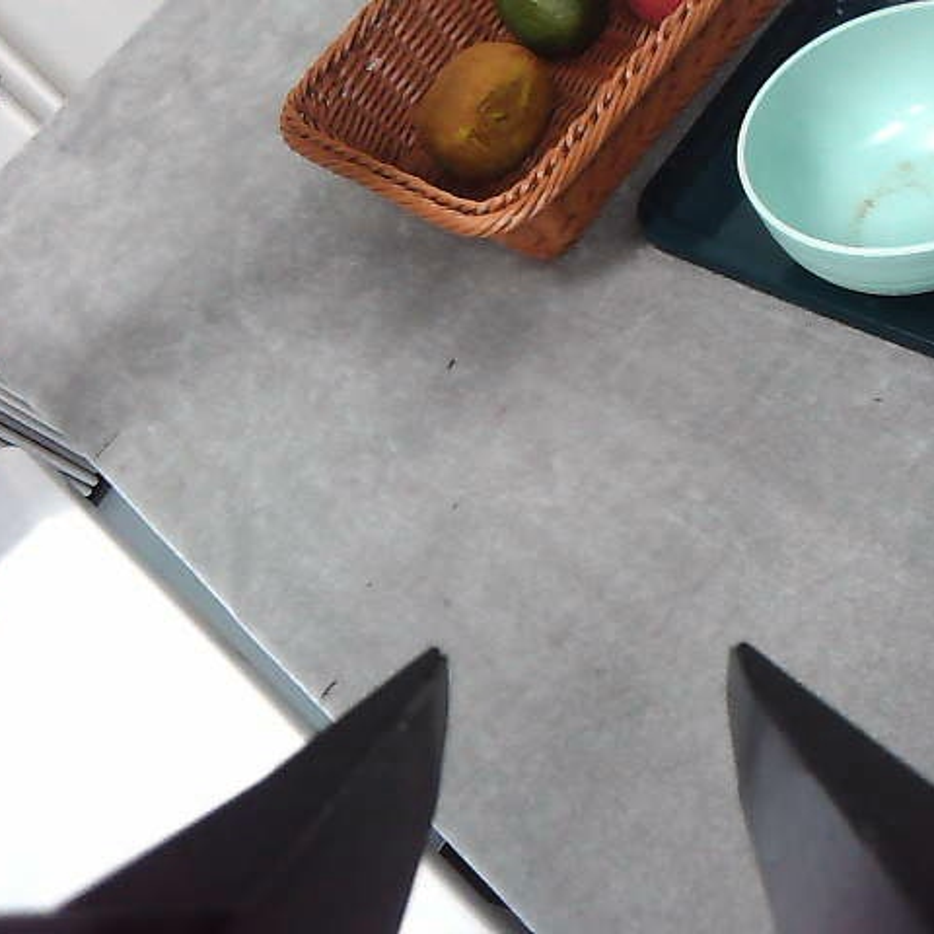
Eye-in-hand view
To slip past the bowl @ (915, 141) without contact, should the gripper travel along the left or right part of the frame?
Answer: left
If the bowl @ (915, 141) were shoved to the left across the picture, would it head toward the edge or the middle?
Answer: the middle
